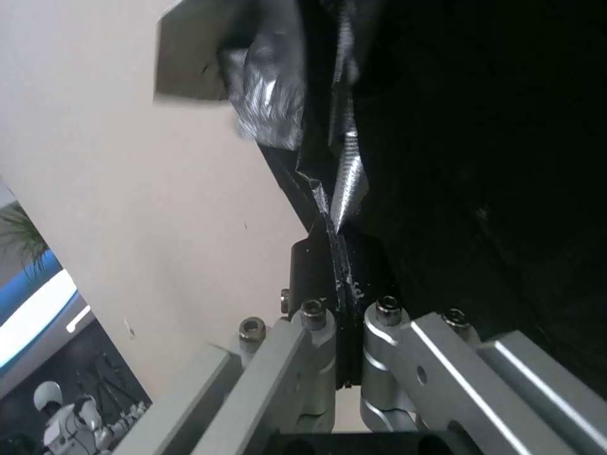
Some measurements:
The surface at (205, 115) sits 0.44 m from the camera.
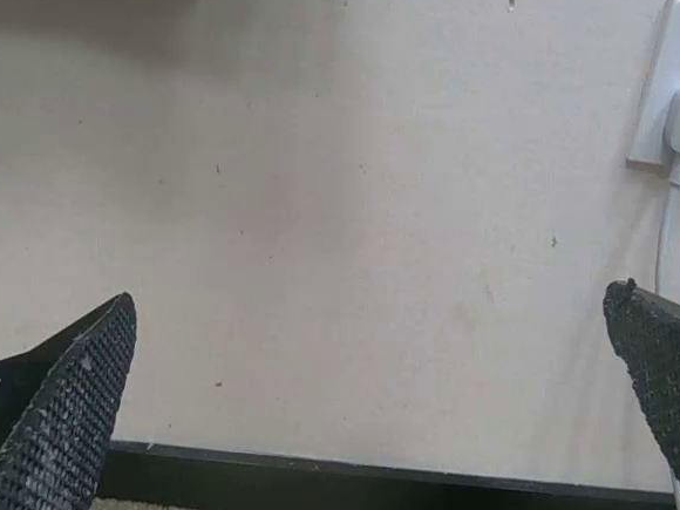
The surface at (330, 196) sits 0.46 m from the camera.
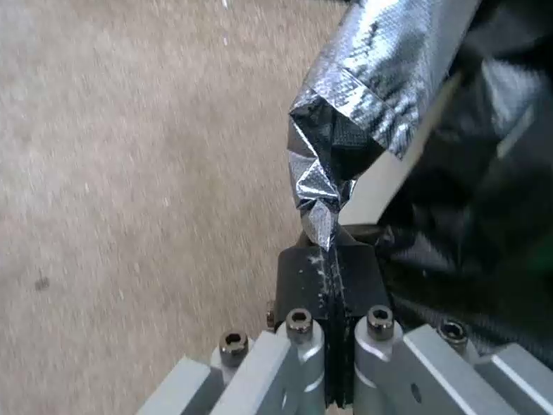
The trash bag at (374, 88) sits 0.13 m from the camera.
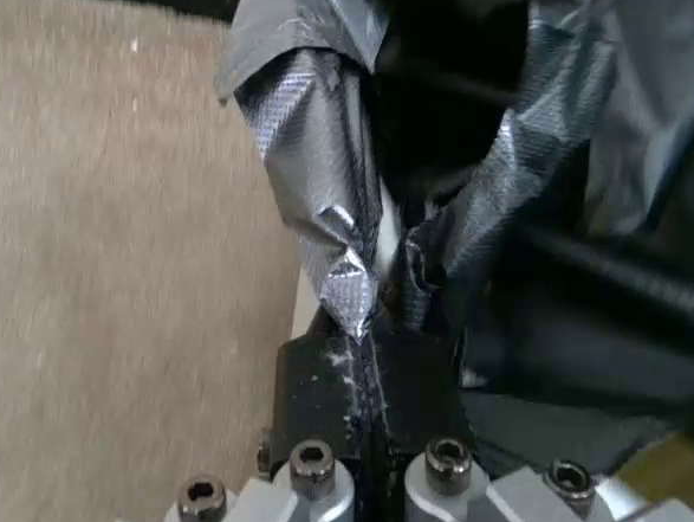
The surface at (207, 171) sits 0.50 m from the camera.
